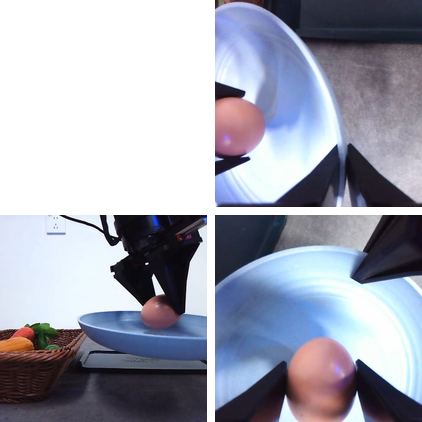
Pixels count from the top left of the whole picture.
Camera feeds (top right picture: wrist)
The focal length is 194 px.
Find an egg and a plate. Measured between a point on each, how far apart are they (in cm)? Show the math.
Egg: at (232, 126), depth ≈ 13.8 cm
Plate: at (310, 86), depth ≈ 14.0 cm
Difference across the image ≈ 6.1 cm
Depth difference = 14.0 − 13.8 = 0.2 cm
Distance = √(difference across the image² + depth difference²) = √(6.1² + 0.2²) = 6.1 cm
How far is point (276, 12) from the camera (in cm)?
26.7
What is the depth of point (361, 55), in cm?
20.2
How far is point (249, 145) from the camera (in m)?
0.15
